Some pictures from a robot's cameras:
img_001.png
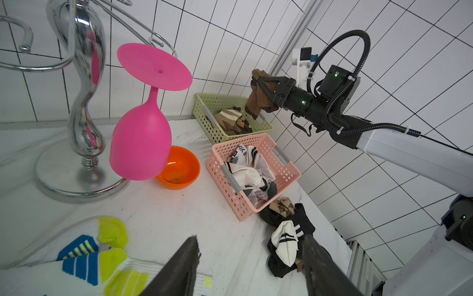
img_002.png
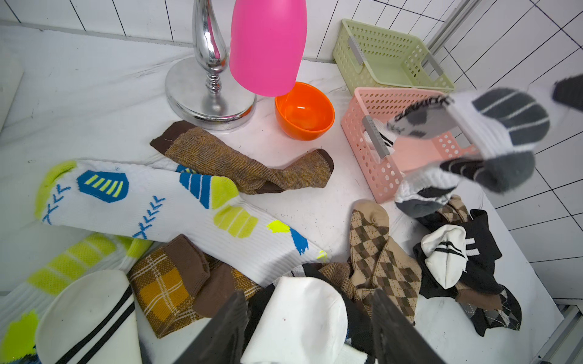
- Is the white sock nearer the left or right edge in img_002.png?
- right
